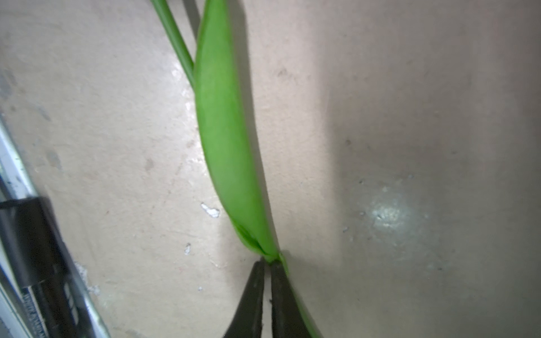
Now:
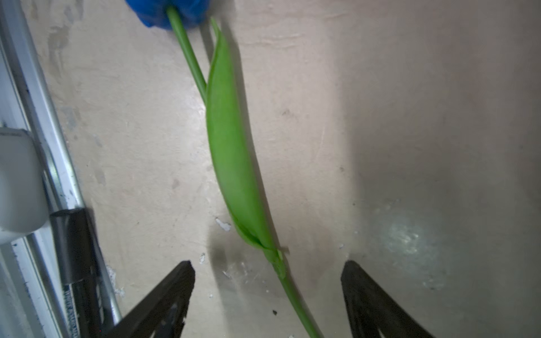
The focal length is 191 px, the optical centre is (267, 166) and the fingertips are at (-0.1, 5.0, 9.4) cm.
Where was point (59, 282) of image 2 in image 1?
[16, 285]
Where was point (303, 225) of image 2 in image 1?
[303, 208]
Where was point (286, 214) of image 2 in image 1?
[283, 196]
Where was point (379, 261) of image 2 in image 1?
[385, 243]
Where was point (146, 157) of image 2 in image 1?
[109, 132]
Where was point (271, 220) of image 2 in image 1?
[269, 210]
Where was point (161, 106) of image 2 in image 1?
[121, 64]
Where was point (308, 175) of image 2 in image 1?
[309, 150]
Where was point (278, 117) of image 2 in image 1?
[272, 78]
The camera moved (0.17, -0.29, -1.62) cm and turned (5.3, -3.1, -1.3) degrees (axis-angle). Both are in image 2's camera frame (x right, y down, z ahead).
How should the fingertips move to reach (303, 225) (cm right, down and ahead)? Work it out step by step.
In image 1: (303, 208)
Lens distortion: small
Without the rotation = (303, 208) rotated by (-5.3, 3.1, 1.3) degrees = (314, 229)
Parallax in x = 314 - 303 = 11 px
Pixels from centre = 314 - 267 = 47 px
Depth = (focal length * move right - pixels from centre * move ahead) / parallax = (191 * 0.17 - 47 * (-1.62)) / 11 = (32.47 - (-76.14)) / 11 = 108.61 / 11 = 9.9 cm
Right of the camera: about 1.9 cm
Down from the camera: about 2.9 cm
Offset = (right, down, depth) - fingertips = (1.9, 2.9, 9.9) - (-0.1, 5.0, 9.4) = (2.0, -2.1, 0.5) cm
Between the fingers? maybe
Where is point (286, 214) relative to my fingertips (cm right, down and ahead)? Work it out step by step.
In image 1: (283, 196)
Lens distortion: small
Without the rotation = (283, 196) rotated by (-5.3, 3.1, 1.3) degrees = (293, 215)
Parallax in x = 293 - 286 = 7 px, too small to triangulate
Depth by eye: about 10.4 cm
Right of the camera: about 1.0 cm
Down from the camera: about 2.4 cm
Offset = (right, down, depth) - fingertips = (1.0, 2.4, 10.4) - (-0.1, 5.0, 9.4) = (1.1, -2.6, 1.0) cm
Between the fingers? no
